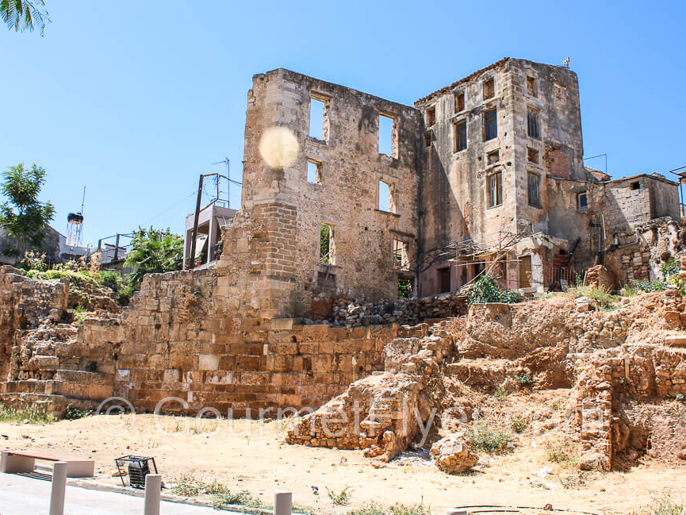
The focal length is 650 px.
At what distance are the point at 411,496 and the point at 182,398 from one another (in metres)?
8.94

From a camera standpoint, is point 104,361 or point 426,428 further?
point 104,361

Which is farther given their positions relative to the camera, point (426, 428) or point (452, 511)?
point (426, 428)

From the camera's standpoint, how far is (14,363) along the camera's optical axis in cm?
1608

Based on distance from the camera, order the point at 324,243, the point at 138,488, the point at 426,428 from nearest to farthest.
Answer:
the point at 138,488, the point at 426,428, the point at 324,243

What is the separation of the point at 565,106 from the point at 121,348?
55.7 feet

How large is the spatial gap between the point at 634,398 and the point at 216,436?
771cm

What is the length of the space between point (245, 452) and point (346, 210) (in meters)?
9.67

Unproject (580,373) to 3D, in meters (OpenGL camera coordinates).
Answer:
(3.79, -1.85, -10.28)

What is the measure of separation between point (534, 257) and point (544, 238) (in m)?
0.78

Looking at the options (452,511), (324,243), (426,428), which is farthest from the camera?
(324,243)

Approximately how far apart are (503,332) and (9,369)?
12.8 metres

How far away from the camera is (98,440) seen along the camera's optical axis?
12050 millimetres

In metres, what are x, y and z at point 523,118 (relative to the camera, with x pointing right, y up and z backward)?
(6.02, 4.62, -21.45)

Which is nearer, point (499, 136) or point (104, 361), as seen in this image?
point (104, 361)

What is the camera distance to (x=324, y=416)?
36.6ft

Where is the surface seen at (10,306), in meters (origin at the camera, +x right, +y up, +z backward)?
(-9.15, -1.35, -17.94)

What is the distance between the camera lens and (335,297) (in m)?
18.2

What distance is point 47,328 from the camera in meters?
16.8

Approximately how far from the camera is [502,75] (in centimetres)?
2180

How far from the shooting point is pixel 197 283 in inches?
641

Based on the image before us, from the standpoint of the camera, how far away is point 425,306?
18.0 m

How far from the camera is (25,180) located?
97.7ft
